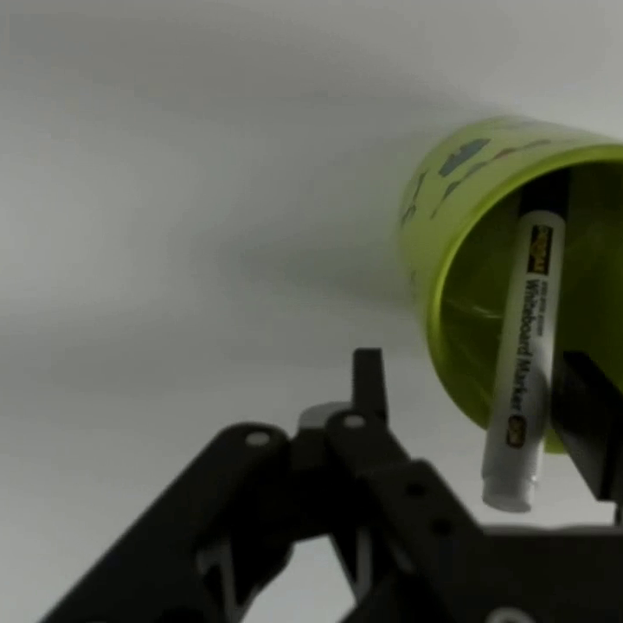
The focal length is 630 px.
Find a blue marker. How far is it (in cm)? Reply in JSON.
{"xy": [527, 346], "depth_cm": 17.4}
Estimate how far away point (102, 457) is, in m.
0.283
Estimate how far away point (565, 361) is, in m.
0.160
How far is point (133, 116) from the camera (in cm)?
22.9
